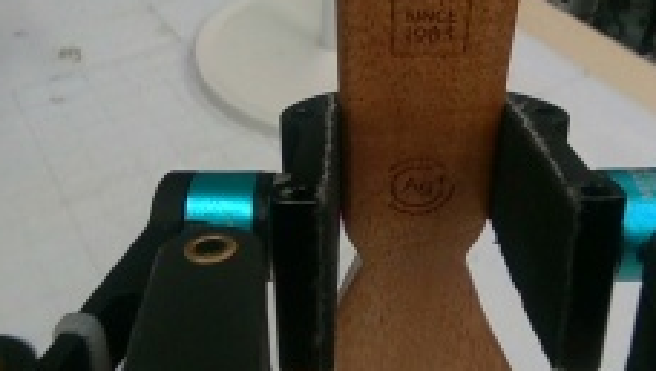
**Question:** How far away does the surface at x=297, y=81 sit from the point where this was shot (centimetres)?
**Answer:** ~44.0 centimetres.

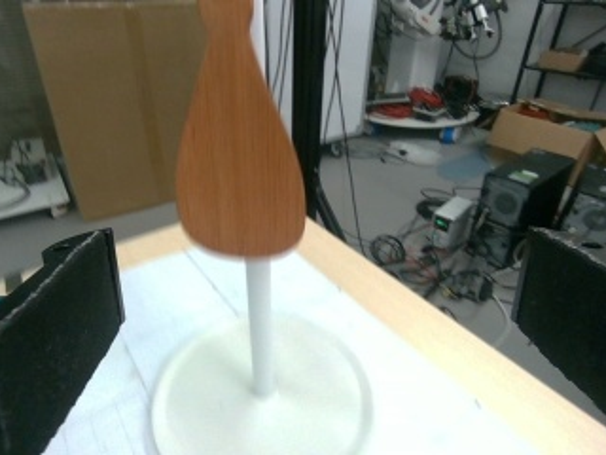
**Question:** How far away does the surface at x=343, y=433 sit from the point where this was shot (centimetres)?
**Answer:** ~35.5 centimetres.

